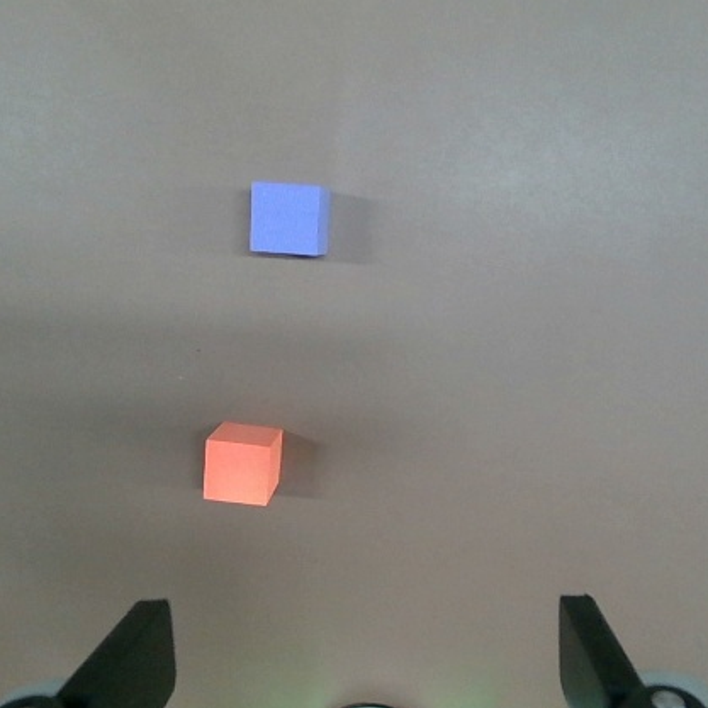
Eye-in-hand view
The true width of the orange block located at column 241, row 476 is 2.7 inches.
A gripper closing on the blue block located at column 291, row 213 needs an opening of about 2.6 inches.
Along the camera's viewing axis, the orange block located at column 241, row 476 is 24.8 inches out.
